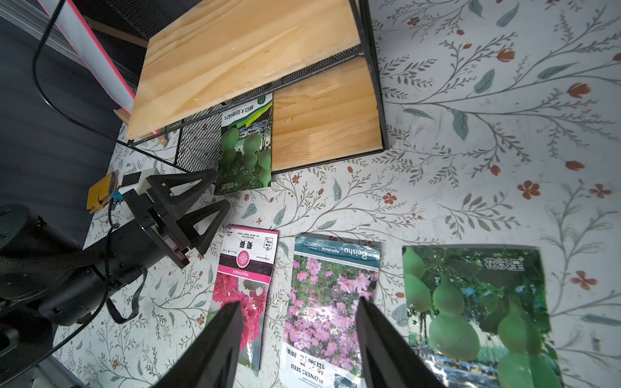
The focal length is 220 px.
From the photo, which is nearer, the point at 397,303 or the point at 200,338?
the point at 200,338

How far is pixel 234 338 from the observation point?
8.0cm

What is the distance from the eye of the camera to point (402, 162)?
277mm

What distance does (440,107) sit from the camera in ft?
0.892

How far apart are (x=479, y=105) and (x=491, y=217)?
4.79 inches

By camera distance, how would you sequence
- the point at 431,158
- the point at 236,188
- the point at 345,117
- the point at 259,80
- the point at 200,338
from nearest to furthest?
1. the point at 200,338
2. the point at 259,80
3. the point at 431,158
4. the point at 345,117
5. the point at 236,188

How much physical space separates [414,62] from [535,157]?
176 mm

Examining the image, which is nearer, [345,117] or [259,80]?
[259,80]

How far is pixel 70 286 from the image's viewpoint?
221mm

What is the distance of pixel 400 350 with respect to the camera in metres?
0.068

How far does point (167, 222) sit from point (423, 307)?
297 millimetres

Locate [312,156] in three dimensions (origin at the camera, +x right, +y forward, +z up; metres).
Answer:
(0.017, 0.325, 0.047)

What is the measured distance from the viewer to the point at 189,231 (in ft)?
1.034

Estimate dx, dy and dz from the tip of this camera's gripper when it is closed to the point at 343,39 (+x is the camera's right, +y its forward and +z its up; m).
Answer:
(0.029, 0.058, 0.149)

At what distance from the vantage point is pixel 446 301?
0.221 meters

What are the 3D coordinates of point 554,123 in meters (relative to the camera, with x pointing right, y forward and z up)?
(0.257, 0.219, 0.062)

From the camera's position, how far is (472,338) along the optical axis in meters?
0.207

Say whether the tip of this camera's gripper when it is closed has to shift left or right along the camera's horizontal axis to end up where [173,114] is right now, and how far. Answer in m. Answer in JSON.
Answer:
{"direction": "left", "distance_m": 0.134}

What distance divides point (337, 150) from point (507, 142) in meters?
0.187

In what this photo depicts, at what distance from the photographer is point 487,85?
25.4 cm

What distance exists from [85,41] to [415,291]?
628 mm

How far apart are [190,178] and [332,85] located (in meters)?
0.244

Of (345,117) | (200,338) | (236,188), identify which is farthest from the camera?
(236,188)

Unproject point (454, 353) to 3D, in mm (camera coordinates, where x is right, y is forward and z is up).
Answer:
(149, 210, -148)

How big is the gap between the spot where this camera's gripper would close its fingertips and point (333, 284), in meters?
0.191

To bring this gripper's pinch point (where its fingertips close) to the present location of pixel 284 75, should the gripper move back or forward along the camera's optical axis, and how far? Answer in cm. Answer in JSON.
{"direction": "forward", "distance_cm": 8.4}

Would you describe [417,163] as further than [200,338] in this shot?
Yes
